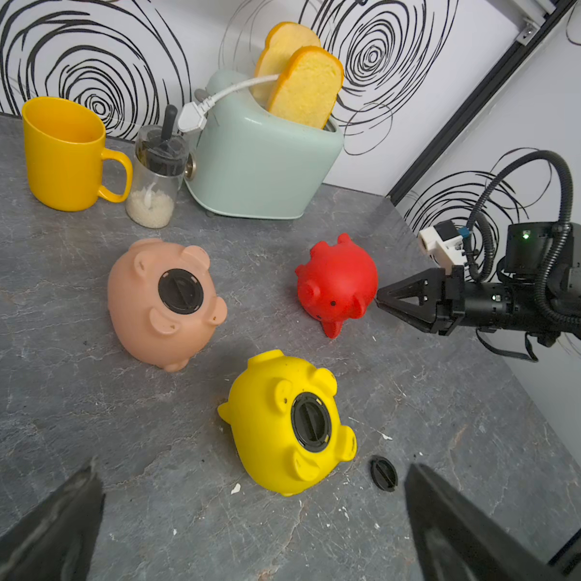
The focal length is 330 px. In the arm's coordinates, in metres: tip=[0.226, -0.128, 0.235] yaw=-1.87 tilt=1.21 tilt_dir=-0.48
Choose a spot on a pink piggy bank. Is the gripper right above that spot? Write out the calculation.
Pink piggy bank: at (166, 307)
Going straight down, the gripper lands at: (130, 546)
Gap right in the picture ≈ -0.019 m (measured in the arm's xy plane; from this camera angle, the point appears right of the landing spot)
Gap up in the picture ≈ 0.152 m
Picture right, in the arm's axes = (cos(yaw), sin(yaw)) = (cos(-1.87), sin(-1.87)) = (-0.295, -0.956)
Picture up, in the arm's axes = (-sin(yaw), cos(yaw)) = (0.956, -0.295)
Move = gap right × picture right + gap up × picture up = -0.019 × (-0.295, -0.956) + 0.152 × (0.956, -0.295) = (0.151, -0.027) m
New position = tip + move = (0.226, -0.128) + (0.151, -0.027) = (0.377, -0.155) m
Length of the move = √(0.151² + (-0.027)²) = 0.153 m
Lined up (within 0.02 m)? 0.153 ≥ 0.02, so no
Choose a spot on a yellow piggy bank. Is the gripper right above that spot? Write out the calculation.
Yellow piggy bank: at (292, 438)
Going straight down, the gripper lands at: (130, 546)
Gap right in the picture ≈ 0.099 m
Gap up in the picture ≈ 0.063 m
Picture right, in the arm's axes = (cos(yaw), sin(yaw)) = (cos(-1.87), sin(-1.87)) = (-0.295, -0.956)
Picture up, in the arm's axes = (-sin(yaw), cos(yaw)) = (0.956, -0.295)
Move = gap right × picture right + gap up × picture up = 0.099 × (-0.295, -0.956) + 0.063 × (0.956, -0.295) = (0.031, -0.113) m
New position = tip + move = (0.226, -0.128) + (0.031, -0.113) = (0.257, -0.241) m
Length of the move = √(0.031² + (-0.113)²) = 0.117 m
Lined up (within 0.02 m)? 0.117 ≥ 0.02, so no
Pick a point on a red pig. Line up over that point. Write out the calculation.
Red pig: at (337, 281)
Going straight down, the gripper lands at: (130, 546)
Gap right in the picture ≈ 0.196 m
Gap up in the picture ≈ 0.269 m
Picture right, in the arm's axes = (cos(yaw), sin(yaw)) = (cos(-1.87), sin(-1.87)) = (-0.295, -0.956)
Picture up, in the arm's axes = (-sin(yaw), cos(yaw)) = (0.956, -0.295)
Move = gap right × picture right + gap up × picture up = 0.196 × (-0.295, -0.956) + 0.269 × (0.956, -0.295) = (0.199, -0.267) m
New position = tip + move = (0.226, -0.128) + (0.199, -0.267) = (0.425, -0.395) m
Length of the move = √(0.199² + (-0.267)²) = 0.333 m
Already lined up (within 0.02 m)? 0.333 ≥ 0.02, so no
